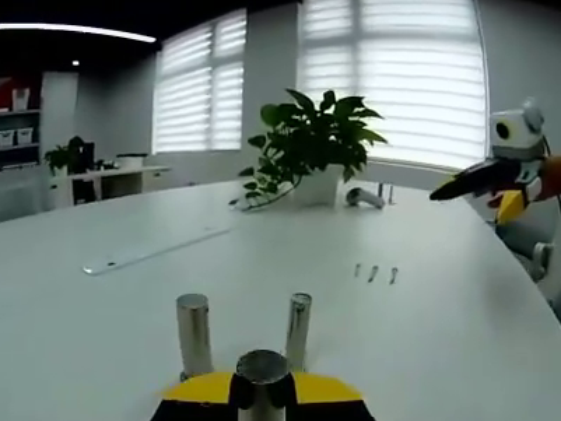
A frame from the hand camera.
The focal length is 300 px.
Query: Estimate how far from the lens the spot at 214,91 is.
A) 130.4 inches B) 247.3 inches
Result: A)
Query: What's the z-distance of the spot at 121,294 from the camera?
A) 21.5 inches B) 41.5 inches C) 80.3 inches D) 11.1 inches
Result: D)
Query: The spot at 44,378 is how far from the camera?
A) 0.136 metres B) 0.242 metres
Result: A)
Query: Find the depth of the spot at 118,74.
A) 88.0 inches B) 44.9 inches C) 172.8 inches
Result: C)
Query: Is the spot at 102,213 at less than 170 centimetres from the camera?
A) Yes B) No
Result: A)
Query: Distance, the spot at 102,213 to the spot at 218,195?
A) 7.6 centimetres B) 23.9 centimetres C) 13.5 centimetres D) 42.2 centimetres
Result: D)
